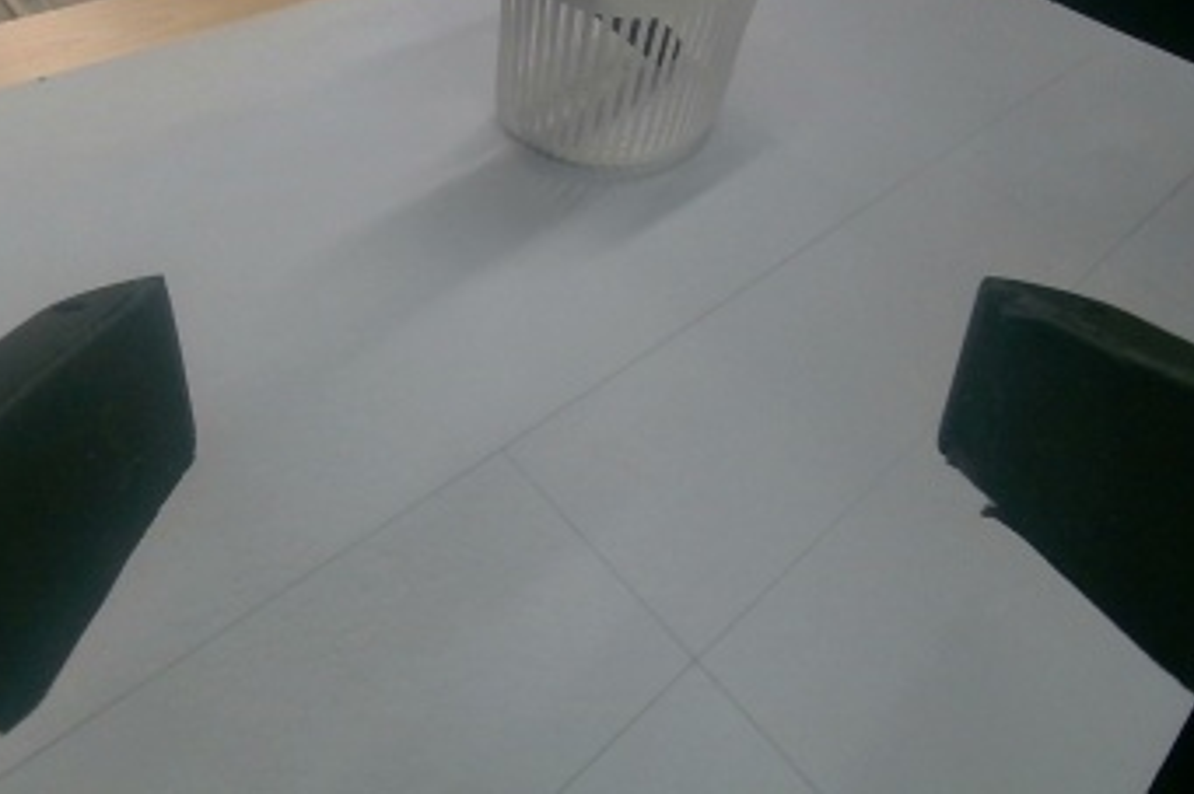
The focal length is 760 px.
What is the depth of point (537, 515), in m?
0.25
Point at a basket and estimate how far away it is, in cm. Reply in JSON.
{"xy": [632, 50], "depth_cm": 30.8}
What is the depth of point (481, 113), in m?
0.39
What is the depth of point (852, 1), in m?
0.50
